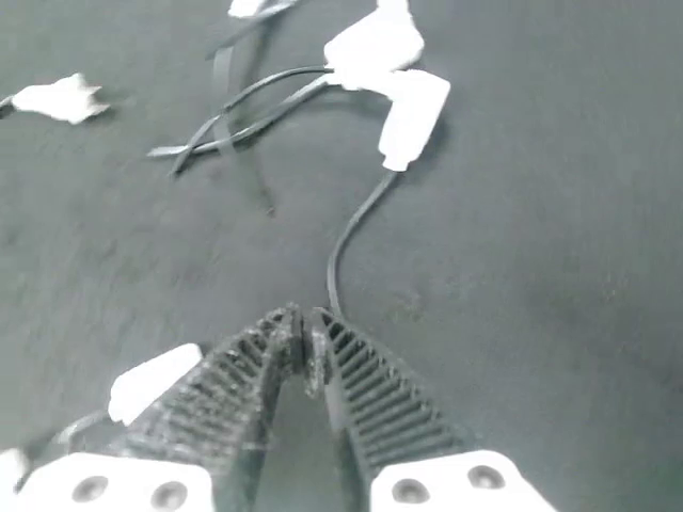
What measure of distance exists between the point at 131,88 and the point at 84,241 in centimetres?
10.3

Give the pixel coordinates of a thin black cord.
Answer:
[342,241]

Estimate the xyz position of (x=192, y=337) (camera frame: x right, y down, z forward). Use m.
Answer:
(-0.089, 0.055, 0.301)

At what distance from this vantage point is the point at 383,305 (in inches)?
11.98

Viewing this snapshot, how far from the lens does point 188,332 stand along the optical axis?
30.1 centimetres

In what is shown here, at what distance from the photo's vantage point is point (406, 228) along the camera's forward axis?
30.7cm

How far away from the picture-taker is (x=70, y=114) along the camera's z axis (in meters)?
0.31

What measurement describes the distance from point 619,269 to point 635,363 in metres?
0.06

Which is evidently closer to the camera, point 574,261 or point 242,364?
point 242,364

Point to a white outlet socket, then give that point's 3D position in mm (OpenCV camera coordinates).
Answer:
(411, 112), at (46, -83, 293)

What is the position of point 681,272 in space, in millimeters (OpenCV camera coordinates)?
(219, 15, 307)

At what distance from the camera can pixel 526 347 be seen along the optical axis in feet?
1.00

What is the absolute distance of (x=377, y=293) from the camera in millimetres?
305

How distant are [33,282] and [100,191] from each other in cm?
7.0

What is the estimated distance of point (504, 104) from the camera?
0.31 meters

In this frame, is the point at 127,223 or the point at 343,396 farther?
the point at 127,223

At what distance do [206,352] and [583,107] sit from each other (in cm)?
28.3

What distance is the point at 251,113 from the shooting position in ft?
1.02

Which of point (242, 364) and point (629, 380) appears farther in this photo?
point (629, 380)
